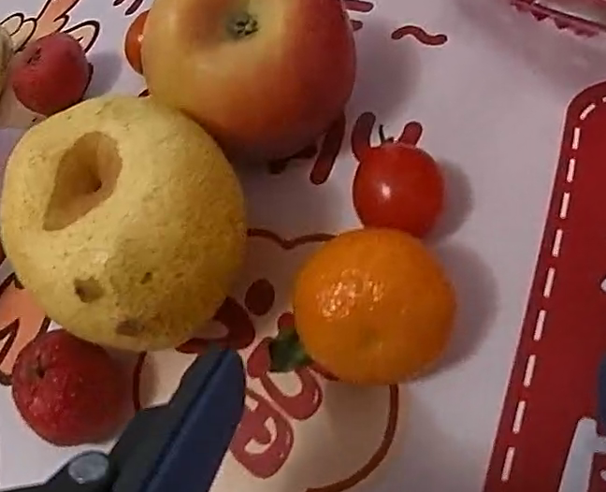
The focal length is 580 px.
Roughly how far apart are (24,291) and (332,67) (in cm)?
13.7

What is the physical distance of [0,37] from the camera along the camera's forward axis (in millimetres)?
242

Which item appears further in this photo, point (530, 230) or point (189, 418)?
point (530, 230)

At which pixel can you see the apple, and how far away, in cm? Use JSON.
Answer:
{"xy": [246, 50], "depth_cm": 15.4}

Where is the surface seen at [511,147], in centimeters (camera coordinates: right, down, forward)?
(6.7, -3.2, 17.5)

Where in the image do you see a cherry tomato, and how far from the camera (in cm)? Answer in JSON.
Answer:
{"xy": [398, 189], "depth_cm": 15.4}

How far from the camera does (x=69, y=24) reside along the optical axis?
26.4 centimetres

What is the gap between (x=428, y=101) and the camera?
191 mm

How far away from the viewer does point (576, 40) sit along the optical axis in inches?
7.44

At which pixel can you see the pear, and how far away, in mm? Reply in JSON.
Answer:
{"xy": [124, 224], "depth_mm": 127}

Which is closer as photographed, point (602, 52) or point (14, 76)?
point (602, 52)

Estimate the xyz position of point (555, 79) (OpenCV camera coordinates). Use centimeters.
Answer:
(8.9, -5.9, 18.3)

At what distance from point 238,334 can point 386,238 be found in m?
0.060

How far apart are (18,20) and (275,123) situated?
0.218 metres

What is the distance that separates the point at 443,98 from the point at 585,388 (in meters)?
0.109

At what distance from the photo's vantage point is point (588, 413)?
135 mm

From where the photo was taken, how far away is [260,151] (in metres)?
0.170

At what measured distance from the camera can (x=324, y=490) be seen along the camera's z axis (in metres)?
0.144

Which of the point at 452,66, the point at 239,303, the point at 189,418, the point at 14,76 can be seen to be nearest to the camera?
the point at 189,418

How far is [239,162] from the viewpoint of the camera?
19.7cm
